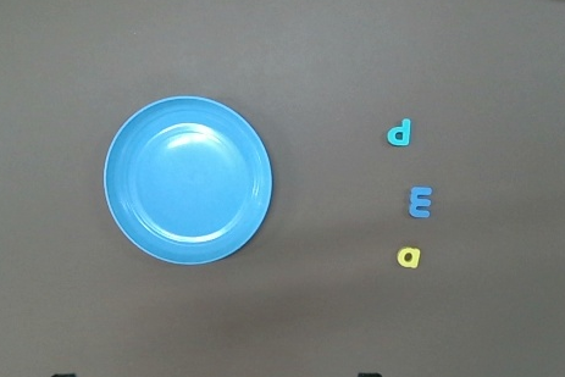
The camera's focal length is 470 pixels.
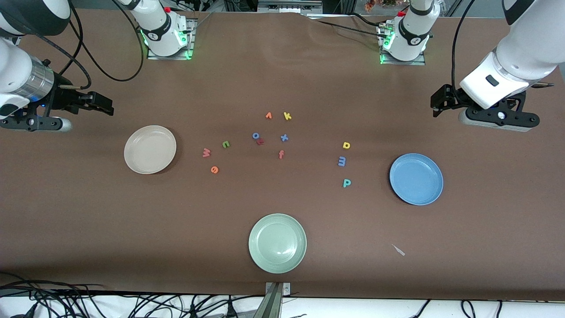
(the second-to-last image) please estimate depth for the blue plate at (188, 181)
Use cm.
57.1
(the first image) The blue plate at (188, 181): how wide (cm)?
19.9
